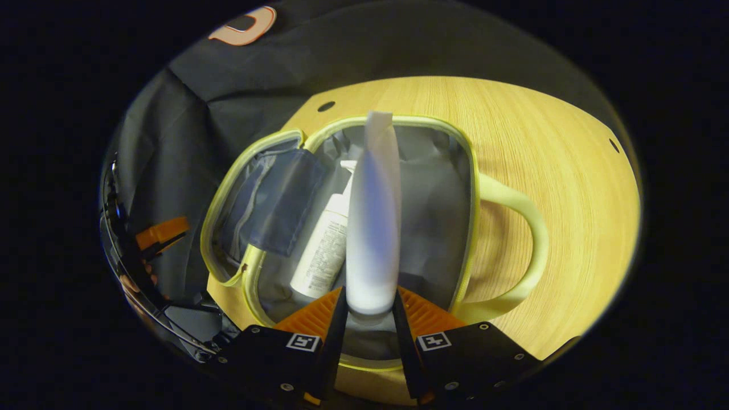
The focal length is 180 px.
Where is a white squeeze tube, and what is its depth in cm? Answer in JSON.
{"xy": [373, 228], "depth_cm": 9.4}
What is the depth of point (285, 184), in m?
0.209
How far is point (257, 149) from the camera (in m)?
0.306
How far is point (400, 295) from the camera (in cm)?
12.0
